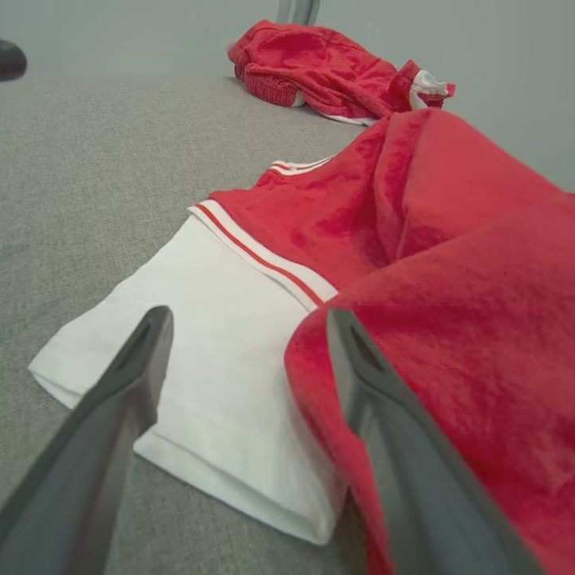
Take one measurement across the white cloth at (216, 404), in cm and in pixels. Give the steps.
Physical size ~ 10.4 cm
Edge pixels: (164, 470), (305, 295)
Size in pixels = sqrt((305 - 164)**2 + (470 - 295)**2) = 225 px
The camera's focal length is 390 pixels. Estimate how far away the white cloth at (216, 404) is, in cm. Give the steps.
Depth = focal length * physical size / size in pixels = 390 * 10.4 / 225 = 18.0 cm
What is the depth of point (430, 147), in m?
0.18
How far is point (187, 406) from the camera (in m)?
0.16
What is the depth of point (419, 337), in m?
0.13
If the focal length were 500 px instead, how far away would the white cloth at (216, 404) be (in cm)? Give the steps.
Depth = focal length * physical size / size in pixels = 500 * 10.4 / 225 = 23.1 cm
